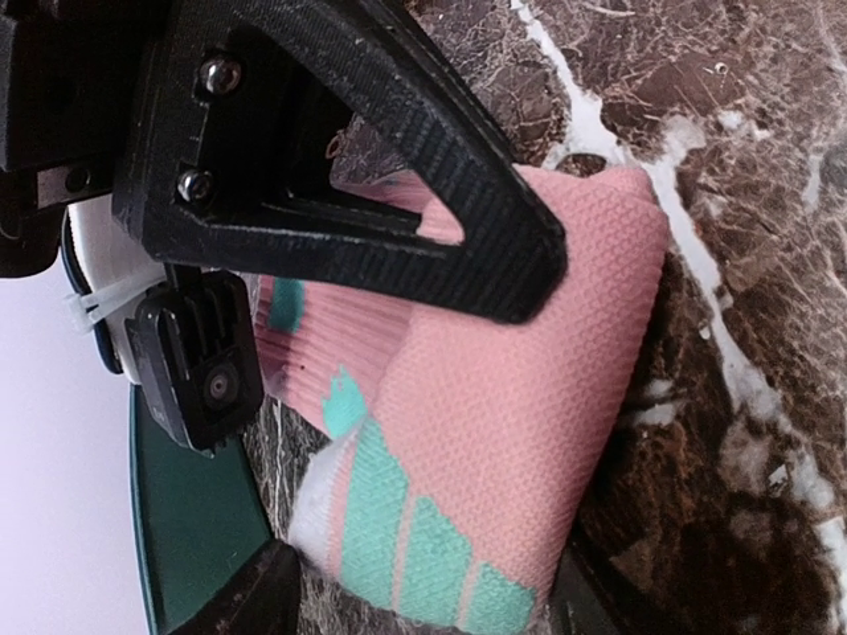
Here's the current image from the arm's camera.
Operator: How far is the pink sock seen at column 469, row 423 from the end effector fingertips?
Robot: about 0.041 meters
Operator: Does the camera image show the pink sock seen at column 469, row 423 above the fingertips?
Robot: yes
